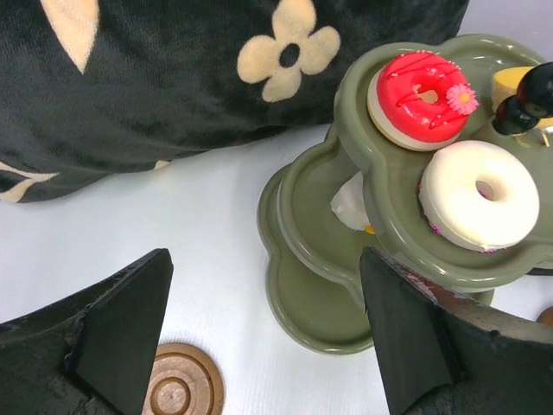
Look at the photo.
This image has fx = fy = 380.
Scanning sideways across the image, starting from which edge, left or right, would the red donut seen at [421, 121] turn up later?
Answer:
left
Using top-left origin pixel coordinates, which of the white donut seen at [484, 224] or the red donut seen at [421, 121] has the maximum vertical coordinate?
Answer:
the white donut
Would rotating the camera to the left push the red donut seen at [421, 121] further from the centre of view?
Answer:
yes
